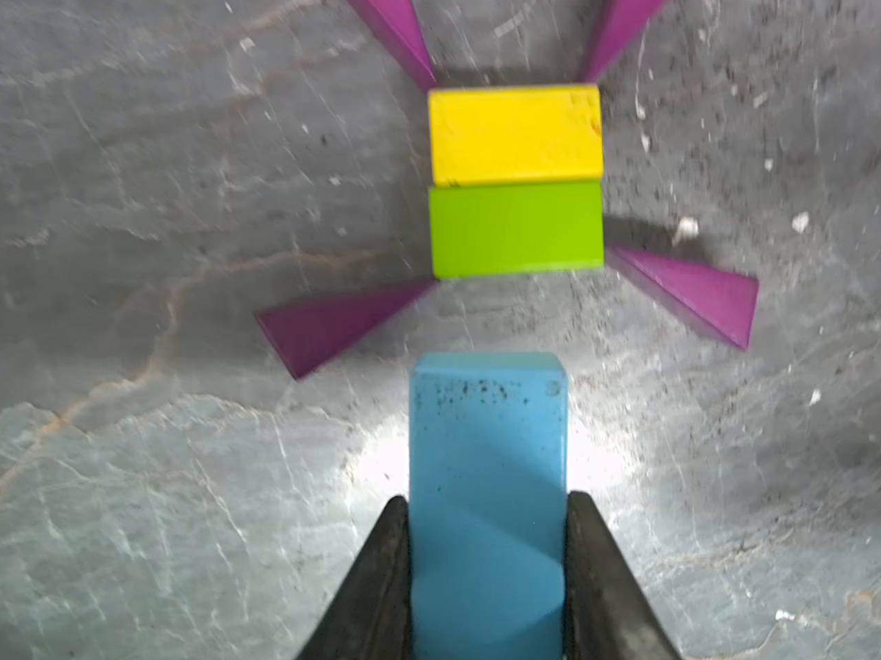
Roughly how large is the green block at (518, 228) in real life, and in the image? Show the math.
Real size ≈ 5.9 cm
Edge pixels: (431, 233), (601, 225)
Size in the image = √((601 − 431)² + (233 − 225)²) = 170 px
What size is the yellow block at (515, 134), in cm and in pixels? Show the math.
Real size ≈ 5.9 cm
Edge pixels: (431, 138), (601, 131)
Size in the image = √((601 − 431)² + (138 − 131)²) = 170 px
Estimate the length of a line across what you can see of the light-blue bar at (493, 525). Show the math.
Real size ≈ 2.7 cm
Edge pixels: (409, 525), (563, 526)
Size in the image = √((563 − 409)² + (526 − 525)²) = 154 px
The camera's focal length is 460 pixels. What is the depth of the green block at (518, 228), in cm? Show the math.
Depth = focal length × real size ÷ size in the image = 460 × 5.9 ÷ 170 = 16.0 cm
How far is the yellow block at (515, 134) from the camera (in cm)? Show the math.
Depth = focal length × real size ÷ size in the image = 460 × 5.9 ÷ 170 = 16.0 cm
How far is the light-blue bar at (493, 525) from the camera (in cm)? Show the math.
Depth = focal length × real size ÷ size in the image = 460 × 2.7 ÷ 154 = 8.1 cm
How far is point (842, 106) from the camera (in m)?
0.20
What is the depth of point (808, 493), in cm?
20.2
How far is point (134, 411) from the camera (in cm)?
17.8
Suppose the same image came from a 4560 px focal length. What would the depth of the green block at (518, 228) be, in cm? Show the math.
Depth = focal length × real size ÷ size in the image = 4560 × 5.9 ÷ 170 = 158.3 cm
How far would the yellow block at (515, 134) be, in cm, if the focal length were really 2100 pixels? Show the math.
Depth = focal length × real size ÷ size in the image = 2100 × 5.9 ÷ 170 = 72.9 cm
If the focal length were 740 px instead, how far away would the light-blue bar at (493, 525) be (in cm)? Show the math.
Depth = focal length × real size ÷ size in the image = 740 × 2.7 ÷ 154 = 13.0 cm
